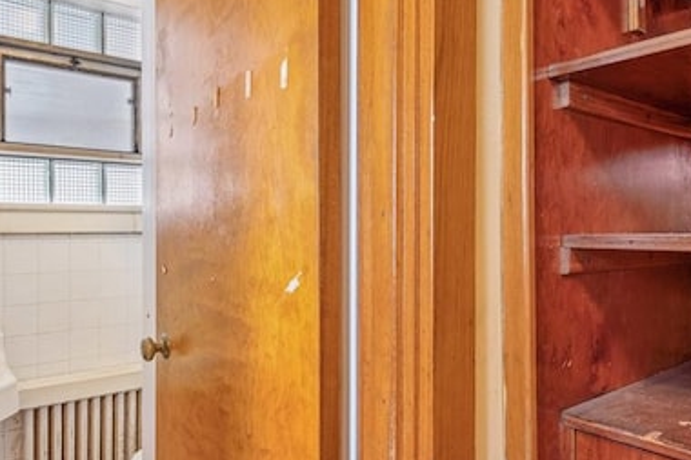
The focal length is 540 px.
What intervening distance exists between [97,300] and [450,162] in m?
1.74

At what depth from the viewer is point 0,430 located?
1745 mm

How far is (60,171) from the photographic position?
2.01 metres

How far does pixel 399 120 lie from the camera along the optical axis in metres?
0.66

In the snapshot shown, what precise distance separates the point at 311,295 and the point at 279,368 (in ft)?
0.44

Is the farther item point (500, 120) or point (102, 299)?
point (102, 299)

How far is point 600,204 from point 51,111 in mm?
1957

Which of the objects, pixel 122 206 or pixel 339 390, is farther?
pixel 122 206

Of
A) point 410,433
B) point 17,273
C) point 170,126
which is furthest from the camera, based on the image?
point 17,273

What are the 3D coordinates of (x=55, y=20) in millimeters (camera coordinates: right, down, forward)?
(-1147, -827, 1995)

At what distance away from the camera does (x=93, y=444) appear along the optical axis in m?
1.87

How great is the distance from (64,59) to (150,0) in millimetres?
841

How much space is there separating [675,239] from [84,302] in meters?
1.90

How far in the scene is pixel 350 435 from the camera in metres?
0.72

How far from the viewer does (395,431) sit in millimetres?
658

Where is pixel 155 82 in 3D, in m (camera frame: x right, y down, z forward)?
(-0.44, -0.34, 1.20)

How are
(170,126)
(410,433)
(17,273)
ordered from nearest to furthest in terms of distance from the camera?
(410,433) < (170,126) < (17,273)

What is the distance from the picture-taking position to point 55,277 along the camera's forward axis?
6.16ft

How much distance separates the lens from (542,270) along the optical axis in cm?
70

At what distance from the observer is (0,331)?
1.72 metres

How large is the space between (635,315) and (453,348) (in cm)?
37

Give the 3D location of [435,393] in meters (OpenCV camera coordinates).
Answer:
(0.10, 0.19, 0.64)

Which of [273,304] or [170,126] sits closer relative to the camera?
[273,304]
